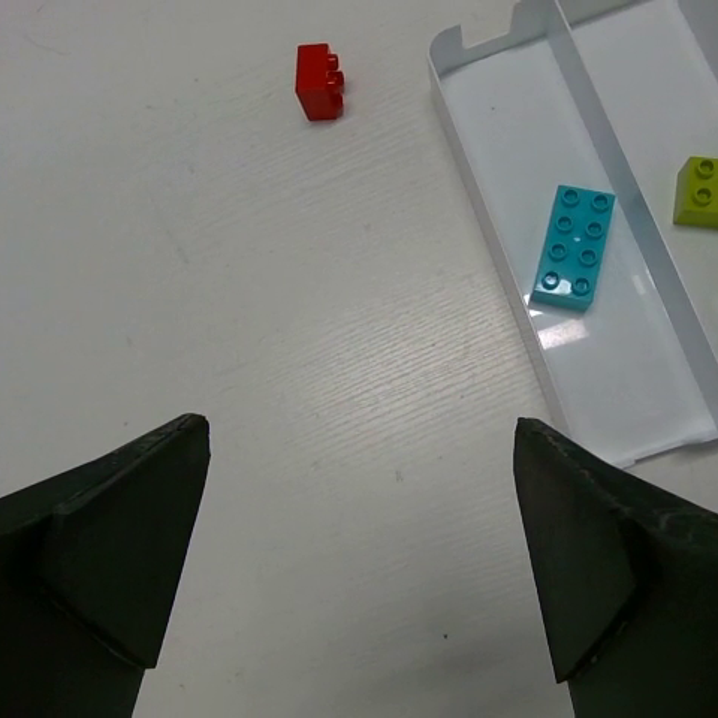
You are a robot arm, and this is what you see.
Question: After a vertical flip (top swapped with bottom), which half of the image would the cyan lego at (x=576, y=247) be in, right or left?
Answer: Right.

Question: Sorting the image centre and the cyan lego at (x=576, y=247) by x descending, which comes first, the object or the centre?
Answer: The object.

